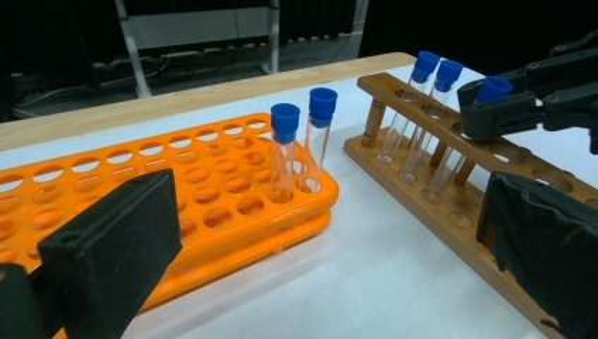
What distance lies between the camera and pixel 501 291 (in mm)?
217

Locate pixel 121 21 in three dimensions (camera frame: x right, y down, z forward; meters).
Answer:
(-0.796, -0.666, 1.365)

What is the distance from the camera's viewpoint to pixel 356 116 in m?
0.394

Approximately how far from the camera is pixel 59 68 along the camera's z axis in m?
1.421

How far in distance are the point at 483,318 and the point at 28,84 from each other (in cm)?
220.8

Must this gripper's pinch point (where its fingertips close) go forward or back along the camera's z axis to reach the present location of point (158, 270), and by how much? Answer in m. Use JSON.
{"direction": "back", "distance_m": 0.037}

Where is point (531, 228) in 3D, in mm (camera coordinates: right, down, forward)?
(52, 13, 69)

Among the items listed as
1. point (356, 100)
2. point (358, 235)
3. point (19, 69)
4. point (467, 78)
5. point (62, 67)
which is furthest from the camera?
point (19, 69)

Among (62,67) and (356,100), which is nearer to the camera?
(356,100)

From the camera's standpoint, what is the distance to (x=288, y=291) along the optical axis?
20.9 cm

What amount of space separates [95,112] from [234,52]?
1934 mm

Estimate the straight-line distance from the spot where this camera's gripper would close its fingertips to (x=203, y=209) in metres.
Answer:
0.111

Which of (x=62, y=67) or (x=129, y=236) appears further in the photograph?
(x=62, y=67)

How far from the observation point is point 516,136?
385 millimetres

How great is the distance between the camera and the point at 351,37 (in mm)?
2637

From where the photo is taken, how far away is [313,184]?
0.213 m

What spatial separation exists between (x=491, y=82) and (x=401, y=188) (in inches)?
4.44

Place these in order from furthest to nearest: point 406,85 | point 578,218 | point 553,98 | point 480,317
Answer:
point 406,85, point 480,317, point 553,98, point 578,218

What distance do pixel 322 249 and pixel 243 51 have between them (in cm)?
219.9

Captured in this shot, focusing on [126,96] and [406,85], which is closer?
[406,85]

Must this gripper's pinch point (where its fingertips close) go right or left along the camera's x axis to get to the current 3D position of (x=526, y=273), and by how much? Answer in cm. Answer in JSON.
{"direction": "right", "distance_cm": 4.4}

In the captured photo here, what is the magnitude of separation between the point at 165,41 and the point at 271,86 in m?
1.340

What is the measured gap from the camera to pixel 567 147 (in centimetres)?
37.5

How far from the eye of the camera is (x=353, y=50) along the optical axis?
242.6 cm

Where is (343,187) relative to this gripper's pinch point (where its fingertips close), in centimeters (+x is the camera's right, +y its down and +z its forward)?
(3.3, 0.9, 18.0)

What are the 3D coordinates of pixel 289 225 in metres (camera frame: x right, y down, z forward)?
(-0.007, 0.039, 0.221)

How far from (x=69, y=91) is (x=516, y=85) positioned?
79.32 inches
